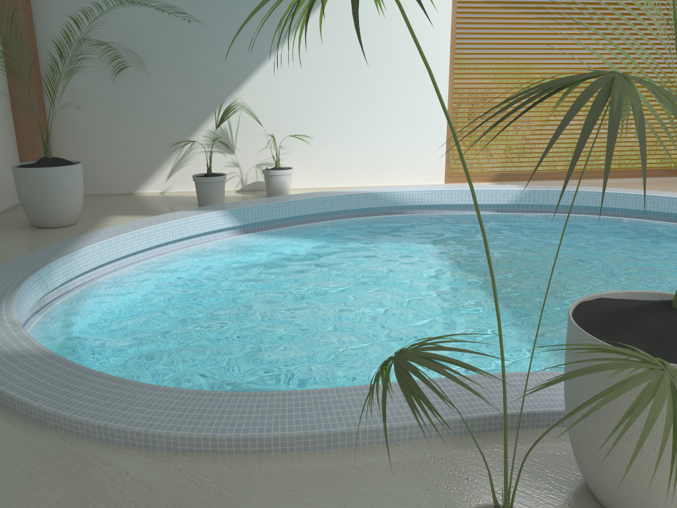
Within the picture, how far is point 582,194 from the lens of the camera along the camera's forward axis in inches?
302

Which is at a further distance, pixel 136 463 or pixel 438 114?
pixel 438 114

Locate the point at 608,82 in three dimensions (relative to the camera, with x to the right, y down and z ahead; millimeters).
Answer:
(425, -270, 923)

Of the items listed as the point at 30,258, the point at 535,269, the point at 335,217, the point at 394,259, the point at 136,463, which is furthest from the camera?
the point at 335,217

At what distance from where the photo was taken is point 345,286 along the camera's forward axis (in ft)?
16.6

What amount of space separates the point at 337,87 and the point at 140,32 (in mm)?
2642

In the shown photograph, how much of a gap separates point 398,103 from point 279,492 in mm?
6893

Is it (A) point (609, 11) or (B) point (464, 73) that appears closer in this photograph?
(B) point (464, 73)

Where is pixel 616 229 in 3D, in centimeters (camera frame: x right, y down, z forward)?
(332, -30, 700)

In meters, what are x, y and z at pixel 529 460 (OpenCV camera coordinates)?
(0.73, 0.79, 2.24)

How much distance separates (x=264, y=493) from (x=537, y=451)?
1.07 m

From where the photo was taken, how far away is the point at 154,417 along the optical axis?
2.41m

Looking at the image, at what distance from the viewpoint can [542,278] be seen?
206 inches

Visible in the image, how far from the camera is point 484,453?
2.29 metres

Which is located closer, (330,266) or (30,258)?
(30,258)

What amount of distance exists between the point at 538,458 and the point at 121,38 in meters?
7.28

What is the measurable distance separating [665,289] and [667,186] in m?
4.24

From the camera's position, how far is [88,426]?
2.39 m

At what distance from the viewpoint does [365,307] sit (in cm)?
455

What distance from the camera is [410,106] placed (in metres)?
8.24

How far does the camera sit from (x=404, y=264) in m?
5.64

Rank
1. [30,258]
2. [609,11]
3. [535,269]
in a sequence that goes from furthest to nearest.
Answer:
[609,11] > [535,269] > [30,258]

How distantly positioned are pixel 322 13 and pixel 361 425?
1609mm
